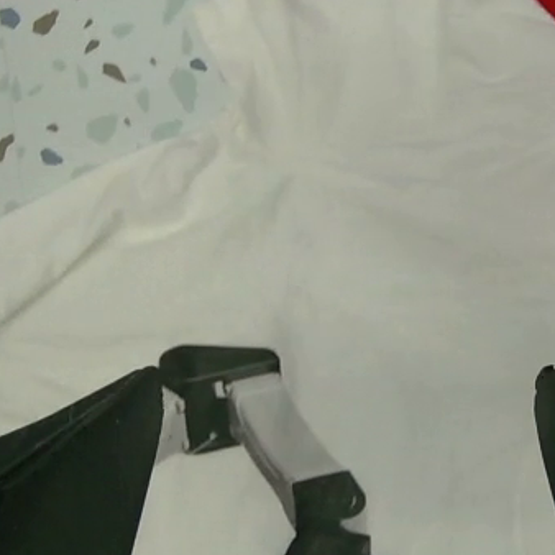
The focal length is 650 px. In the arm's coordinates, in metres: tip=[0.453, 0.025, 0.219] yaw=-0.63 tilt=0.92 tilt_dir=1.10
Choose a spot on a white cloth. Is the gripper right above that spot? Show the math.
White cloth: pixel (432, 206)
Going straight down, the gripper lands at: (428, 350)
Gap right in the picture ≈ 0.002 m
Gap up in the picture ≈ 0.077 m
Picture right, in the arm's axes = (cos(yaw), sin(yaw)) = (cos(-0.63), sin(-0.63)) = (0.808, -0.589)
Picture up, in the arm's axes = (-sin(yaw), cos(yaw)) = (0.589, 0.808)
Move = gap right * picture right + gap up * picture up = 0.002 * (0.808, -0.589) + 0.077 * (0.589, 0.808) = (0.047, 0.061) m
Target = tip + move = (0.453, 0.025) + (0.047, 0.061) = (0.500, 0.086) m
Length of the move = sqrt(0.047^2 + 0.061^2) = 0.077 m
Lined up (within 0.02 m)? 0.077 >= 0.02, so no
